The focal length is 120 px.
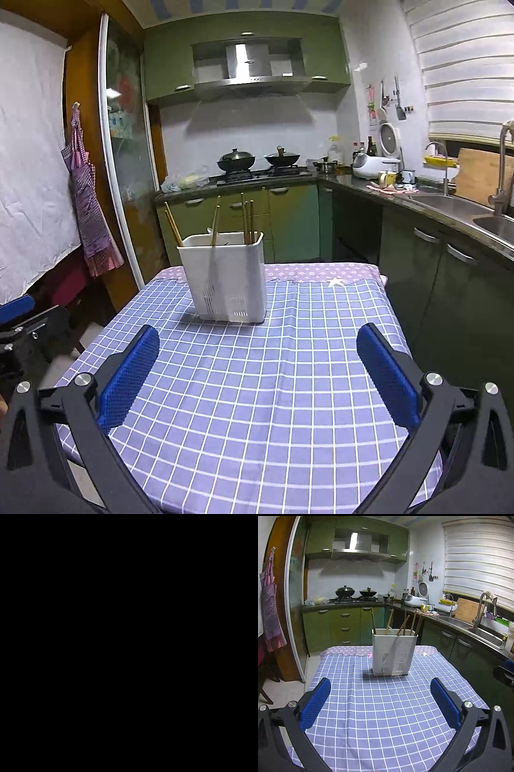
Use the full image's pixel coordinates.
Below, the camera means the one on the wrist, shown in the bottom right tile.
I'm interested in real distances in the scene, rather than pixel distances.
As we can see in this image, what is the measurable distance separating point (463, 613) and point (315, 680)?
5.103 feet

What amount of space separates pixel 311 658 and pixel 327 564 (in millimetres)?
1671

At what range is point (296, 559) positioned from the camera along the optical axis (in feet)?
2.794

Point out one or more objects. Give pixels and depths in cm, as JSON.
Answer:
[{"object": "checked cloth", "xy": [381, 713], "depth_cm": 28.8}]

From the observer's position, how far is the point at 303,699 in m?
0.069

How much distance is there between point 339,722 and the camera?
239mm

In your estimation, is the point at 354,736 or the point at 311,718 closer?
the point at 311,718

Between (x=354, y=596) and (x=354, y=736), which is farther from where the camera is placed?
(x=354, y=596)

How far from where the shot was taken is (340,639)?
5.942 ft

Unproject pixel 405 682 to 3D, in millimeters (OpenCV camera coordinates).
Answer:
(69, 135, 406)

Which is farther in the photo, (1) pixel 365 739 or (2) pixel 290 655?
(2) pixel 290 655

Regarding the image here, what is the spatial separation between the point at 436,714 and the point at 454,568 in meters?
1.802

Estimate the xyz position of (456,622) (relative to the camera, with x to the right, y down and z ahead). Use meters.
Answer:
(0.730, -0.225, 1.097)

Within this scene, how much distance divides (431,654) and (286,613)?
1228mm

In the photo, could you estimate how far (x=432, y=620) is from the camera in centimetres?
108.1

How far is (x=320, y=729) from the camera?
20.7 centimetres

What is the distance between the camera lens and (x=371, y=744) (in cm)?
19.9

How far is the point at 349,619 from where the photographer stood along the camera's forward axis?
1.735 metres
